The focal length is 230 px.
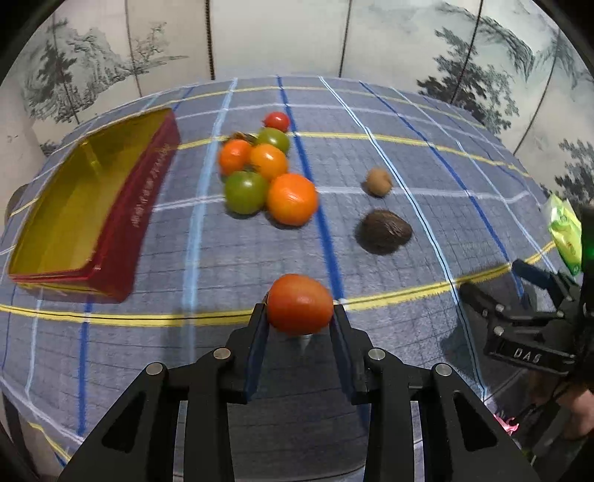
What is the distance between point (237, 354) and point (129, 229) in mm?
137

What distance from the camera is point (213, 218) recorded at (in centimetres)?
18.2

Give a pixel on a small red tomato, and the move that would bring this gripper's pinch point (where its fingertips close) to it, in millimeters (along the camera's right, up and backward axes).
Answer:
(277, 121), offset (-24, 190, -110)

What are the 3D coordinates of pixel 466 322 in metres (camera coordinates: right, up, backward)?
(0.138, -0.059, -0.142)

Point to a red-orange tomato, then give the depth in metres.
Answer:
(300, 303), 0.099 metres

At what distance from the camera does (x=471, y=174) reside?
0.260m

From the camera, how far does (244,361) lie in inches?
2.85

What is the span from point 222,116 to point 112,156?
0.179 metres

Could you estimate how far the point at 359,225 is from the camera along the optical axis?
0.186m

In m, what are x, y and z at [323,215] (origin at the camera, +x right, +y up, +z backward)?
(0.022, 0.029, -0.189)

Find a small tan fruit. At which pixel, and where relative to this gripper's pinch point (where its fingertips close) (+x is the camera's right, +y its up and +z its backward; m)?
[379, 182], offset (0.075, 0.098, -0.063)

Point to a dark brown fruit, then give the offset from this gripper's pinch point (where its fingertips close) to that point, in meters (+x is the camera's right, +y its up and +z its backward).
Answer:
(384, 232), offset (0.063, 0.048, -0.024)

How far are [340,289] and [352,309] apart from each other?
0.053 feet

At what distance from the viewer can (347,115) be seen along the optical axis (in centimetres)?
31.1

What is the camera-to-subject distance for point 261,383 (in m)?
0.117

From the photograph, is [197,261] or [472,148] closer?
[197,261]

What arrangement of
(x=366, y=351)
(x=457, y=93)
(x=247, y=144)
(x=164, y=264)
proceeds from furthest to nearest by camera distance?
(x=457, y=93) > (x=247, y=144) > (x=164, y=264) > (x=366, y=351)

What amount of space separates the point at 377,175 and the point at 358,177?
3.1 cm

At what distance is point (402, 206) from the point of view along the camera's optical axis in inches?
8.03

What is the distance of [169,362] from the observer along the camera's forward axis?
0.118 metres

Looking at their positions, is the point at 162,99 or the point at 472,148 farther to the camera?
the point at 162,99
